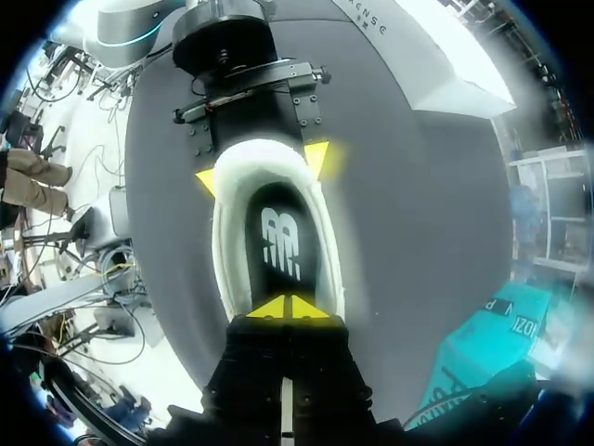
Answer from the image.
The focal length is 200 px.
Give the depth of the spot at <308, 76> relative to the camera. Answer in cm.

12.3

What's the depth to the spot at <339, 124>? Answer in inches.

7.7

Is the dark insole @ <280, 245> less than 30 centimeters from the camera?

yep

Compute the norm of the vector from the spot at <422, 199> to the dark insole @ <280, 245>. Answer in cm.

18.7

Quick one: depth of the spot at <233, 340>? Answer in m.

0.071

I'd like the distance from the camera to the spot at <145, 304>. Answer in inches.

28.1

